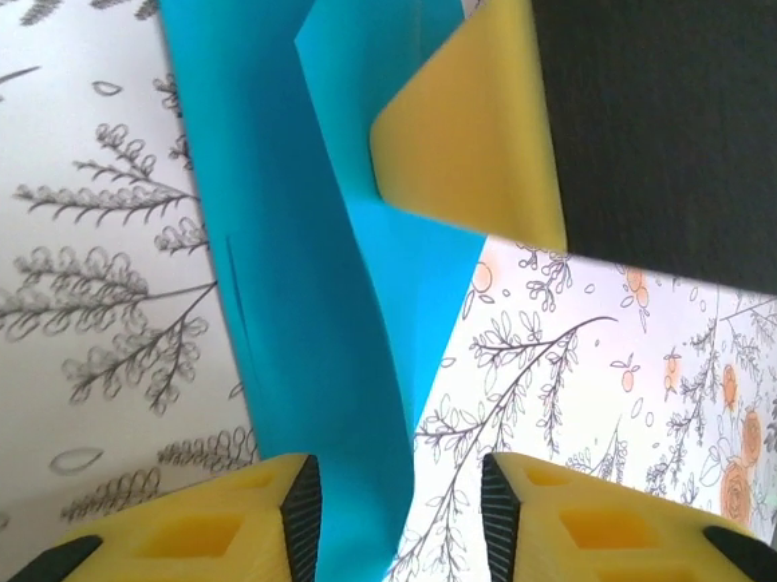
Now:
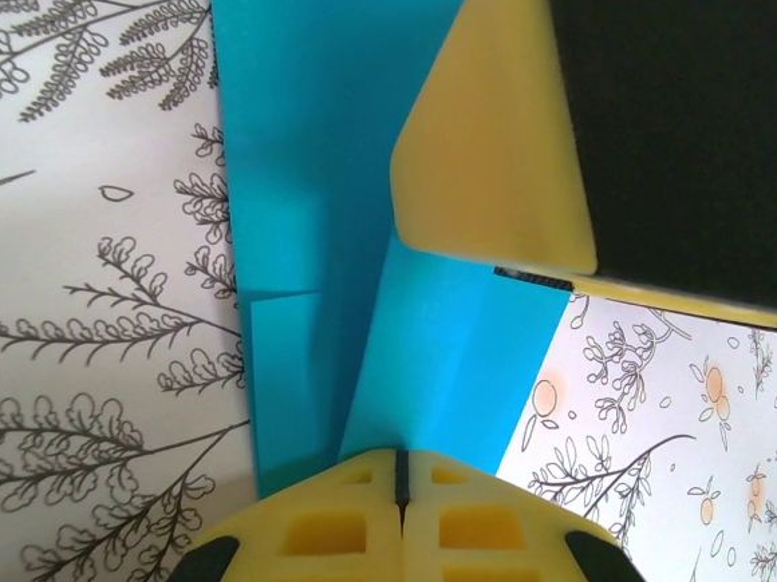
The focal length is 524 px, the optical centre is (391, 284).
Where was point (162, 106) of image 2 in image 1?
[138, 16]
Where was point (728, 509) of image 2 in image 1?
[646, 380]
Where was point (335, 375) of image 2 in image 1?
[300, 243]
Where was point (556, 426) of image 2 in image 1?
[492, 301]
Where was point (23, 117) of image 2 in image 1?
[23, 21]
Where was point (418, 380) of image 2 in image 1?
[369, 246]
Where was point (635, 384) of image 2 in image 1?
[562, 272]
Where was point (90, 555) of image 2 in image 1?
[115, 372]
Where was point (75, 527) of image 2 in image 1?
[102, 350]
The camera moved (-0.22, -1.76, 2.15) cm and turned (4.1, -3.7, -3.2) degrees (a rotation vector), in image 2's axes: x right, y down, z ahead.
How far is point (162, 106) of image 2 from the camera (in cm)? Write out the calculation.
Match in image 1: (138, 16)
Lens distortion: small
Without the rotation = (138, 16) rotated by (-4.1, 3.7, 3.2) degrees = (199, 56)
Shift in y = 56 - 106 = -50 px
Pixels from centre = 56 - 284 = -228 px
Depth = (focal length · move down - pixels from centre · move ahead) / shift = (524 · (-1.76) - (-228) · 2.15) / (-50) = (-922.24 - (-490.2)) / (-50) = -432.04 / (-50) = 8.6 cm
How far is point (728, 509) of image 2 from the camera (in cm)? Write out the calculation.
Match in image 1: (646, 380)
Lens distortion: small
Without the rotation = (646, 380) rotated by (-4.1, 3.7, 3.2) degrees = (687, 439)
Shift in y = 439 - 509 = -70 px
Pixels from centre = 439 - 284 = 155 px
Depth = (focal length · move down - pixels from centre · move ahead) / shift = (524 · (-1.76) - 155 · 2.15) / (-70) = (-922.24 - 333.25) / (-70) = -1255.49 / (-70) = 17.9 cm
